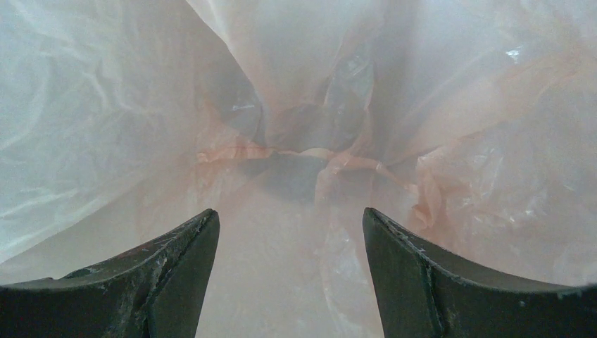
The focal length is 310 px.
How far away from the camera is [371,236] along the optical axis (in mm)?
134

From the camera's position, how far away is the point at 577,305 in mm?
40

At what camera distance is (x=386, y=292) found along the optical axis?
0.368 ft

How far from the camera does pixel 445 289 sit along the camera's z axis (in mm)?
69

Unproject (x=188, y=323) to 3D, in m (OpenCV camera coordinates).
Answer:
(-0.039, 0.053, 0.106)

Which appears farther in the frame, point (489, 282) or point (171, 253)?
point (171, 253)

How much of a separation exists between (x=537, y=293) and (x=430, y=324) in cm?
3.9

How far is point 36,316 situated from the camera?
47 mm

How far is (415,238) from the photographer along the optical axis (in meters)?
0.104

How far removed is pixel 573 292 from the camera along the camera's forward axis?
41 millimetres

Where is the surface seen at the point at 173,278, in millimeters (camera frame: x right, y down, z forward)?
(-38, 33, 93)

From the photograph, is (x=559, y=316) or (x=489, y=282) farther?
(x=489, y=282)

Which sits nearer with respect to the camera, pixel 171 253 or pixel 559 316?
pixel 559 316

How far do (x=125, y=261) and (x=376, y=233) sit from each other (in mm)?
91

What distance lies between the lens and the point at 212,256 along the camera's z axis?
13.6 cm

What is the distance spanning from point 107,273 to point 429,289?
0.078 metres

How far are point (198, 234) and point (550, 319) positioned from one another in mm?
103
